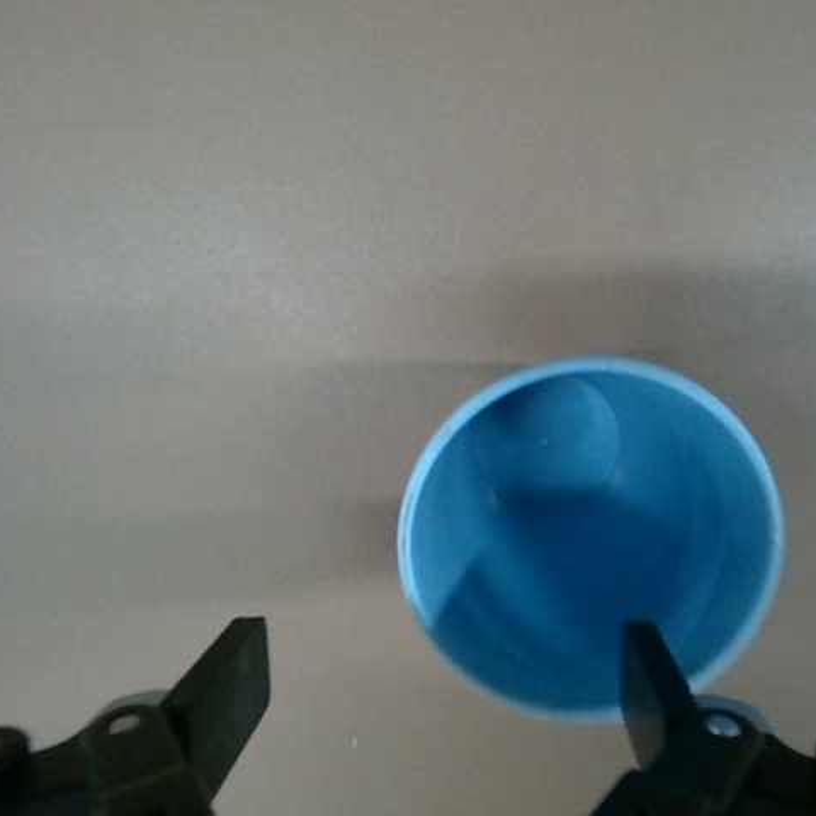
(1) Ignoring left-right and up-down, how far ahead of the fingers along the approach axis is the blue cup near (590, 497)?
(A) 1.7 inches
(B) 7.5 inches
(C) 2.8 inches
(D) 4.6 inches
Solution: (C) 2.8 inches
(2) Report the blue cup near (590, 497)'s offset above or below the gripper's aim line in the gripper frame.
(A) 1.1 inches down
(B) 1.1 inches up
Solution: (B) 1.1 inches up
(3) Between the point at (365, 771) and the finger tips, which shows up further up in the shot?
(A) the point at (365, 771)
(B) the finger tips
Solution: (B) the finger tips
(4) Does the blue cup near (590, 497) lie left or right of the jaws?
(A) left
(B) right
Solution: (B) right
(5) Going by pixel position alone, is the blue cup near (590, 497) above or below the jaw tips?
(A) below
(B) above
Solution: (B) above
